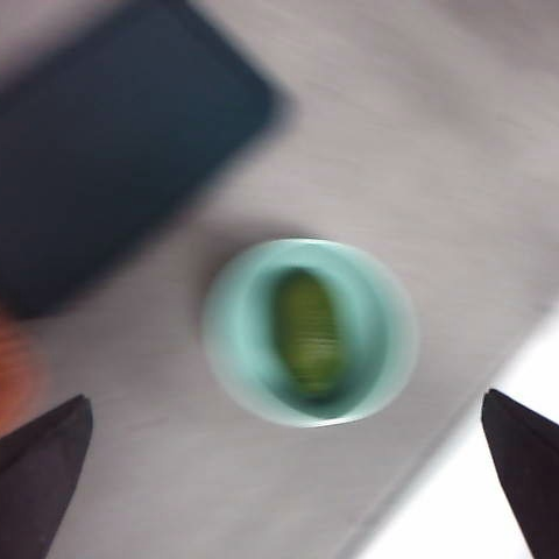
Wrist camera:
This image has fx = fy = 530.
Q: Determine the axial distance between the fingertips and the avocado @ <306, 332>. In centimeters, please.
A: 21.1
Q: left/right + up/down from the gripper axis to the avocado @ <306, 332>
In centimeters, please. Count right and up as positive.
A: (1.1, -8.5)
